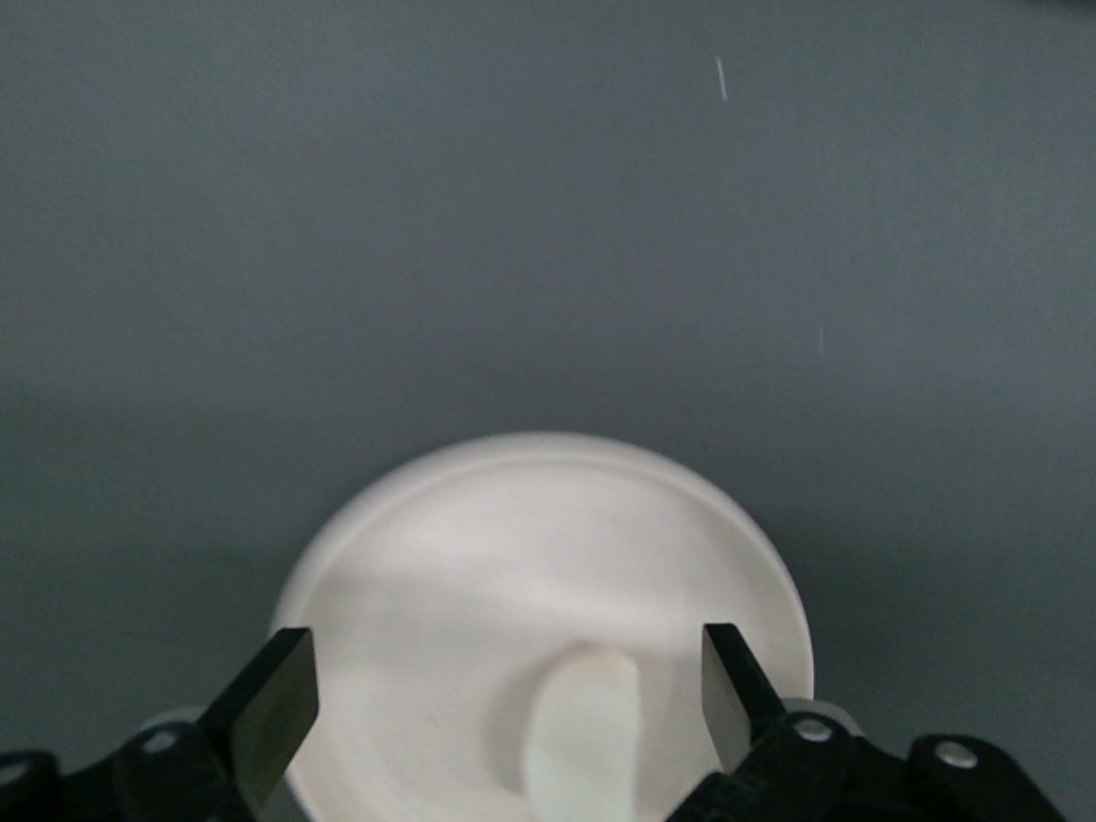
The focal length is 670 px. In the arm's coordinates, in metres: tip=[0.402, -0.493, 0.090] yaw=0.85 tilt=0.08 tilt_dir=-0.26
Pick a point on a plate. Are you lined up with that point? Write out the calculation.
Plate: at (447, 548)
Spot straight below the gripper: (518, 542)
Error right in the image ≈ -0.026 m
Error up in the image ≈ 0.000 m
Image right, in the arm's axes = (cos(yaw), sin(yaw)) = (cos(0.85), sin(0.85)) = (0.660, 0.751)
Image up, in the arm's axes = (-sin(yaw), cos(yaw)) = (-0.751, 0.660)
Move = error right × image right + error up × image up = -0.026 × (0.660, 0.751) + 0.000 × (-0.751, 0.660) = (-0.017, -0.020) m
Target = tip + move = (0.402, -0.493) + (-0.017, -0.020) = (0.385, -0.513) m
Length of the move = √((-0.017)² + (-0.020)²) = 0.026 m
Lined up (within 0.02 m)? 0.026 ≥ 0.02, so no
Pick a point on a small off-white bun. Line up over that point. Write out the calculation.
Small off-white bun: at (583, 738)
Spot straight below the gripper: (518, 542)
Error right in the image ≈ 0.025 m
Error up in the image ≈ -0.086 m
Image right, in the arm's axes = (cos(yaw), sin(yaw)) = (cos(0.85), sin(0.85)) = (0.660, 0.751)
Image up, in the arm's axes = (-sin(yaw), cos(yaw)) = (-0.751, 0.660)
Move = error right × image right + error up × image up = 0.025 × (0.660, 0.751) + (-0.086) × (-0.751, 0.660) = (0.081, -0.038) m
Target = tip + move = (0.402, -0.493) + (0.081, -0.038) = (0.483, -0.531) m
Length of the move = √(0.081² + (-0.038)²) = 0.089 m
Lined up before the move (within 0.02 m)? 0.089 ≥ 0.02, so no
